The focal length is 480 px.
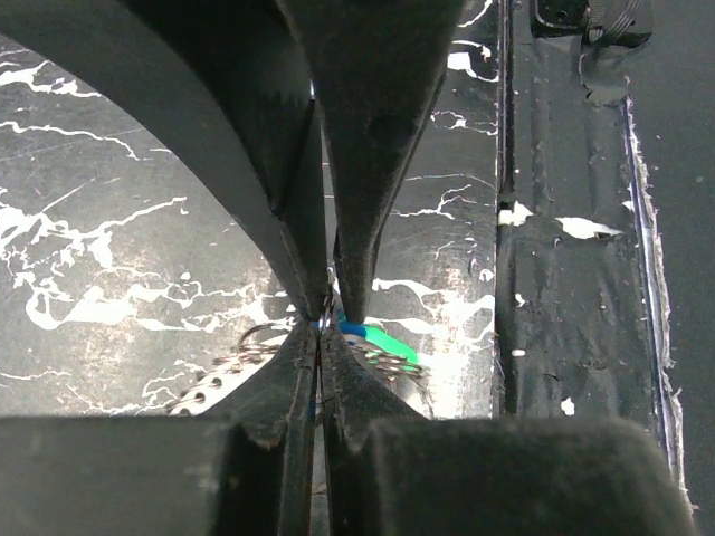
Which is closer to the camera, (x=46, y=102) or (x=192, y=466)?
(x=192, y=466)

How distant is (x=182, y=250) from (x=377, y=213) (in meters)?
0.157

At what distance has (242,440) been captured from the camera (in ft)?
0.126

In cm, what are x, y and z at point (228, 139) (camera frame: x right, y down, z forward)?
(-2.2, -2.2, 8.0)

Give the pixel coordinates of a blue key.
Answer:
[350, 326]

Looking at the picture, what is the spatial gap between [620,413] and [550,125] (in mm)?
154

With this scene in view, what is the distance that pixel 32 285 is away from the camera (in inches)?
8.57

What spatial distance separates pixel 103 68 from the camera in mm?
65

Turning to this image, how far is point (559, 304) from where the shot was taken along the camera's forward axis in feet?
0.763

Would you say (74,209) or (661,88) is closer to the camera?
(74,209)

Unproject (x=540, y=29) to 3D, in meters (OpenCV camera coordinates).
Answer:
(0.111, -0.145, 0.301)

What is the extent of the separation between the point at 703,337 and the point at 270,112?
22.6 cm

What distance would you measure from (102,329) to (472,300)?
170mm

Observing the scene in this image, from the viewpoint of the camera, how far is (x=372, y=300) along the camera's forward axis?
22.5 cm

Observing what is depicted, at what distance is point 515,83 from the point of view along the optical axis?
0.935 ft

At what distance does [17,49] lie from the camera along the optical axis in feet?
0.905

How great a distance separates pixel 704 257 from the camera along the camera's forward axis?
0.242 meters
